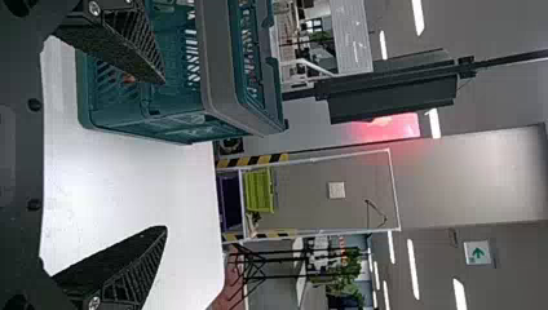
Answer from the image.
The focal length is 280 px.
Which sits in front relative to the camera, pixel (409, 288) or pixel (310, 193)?
Answer:
Between pixel (409, 288) and pixel (310, 193), the lens is nearest to pixel (310, 193).
Is pixel (281, 198) nearer than 6m to the camera or not?
Answer:
Yep.
Which is closer to the camera if you compare pixel (429, 242) and pixel (292, 237)?
Answer:
Depth-wise, of pixel (429, 242) and pixel (292, 237), the nearer is pixel (292, 237).
Based on this photo, what's the distance between pixel (409, 288) and pixel (429, 242)?
Answer:
From pixel (409, 288) to pixel (429, 242) it is 1.62m.
How far is pixel (343, 167) away from pixel (292, 237)?
Answer:
The actual distance between pixel (343, 167) and pixel (292, 237) is close to 0.71m.
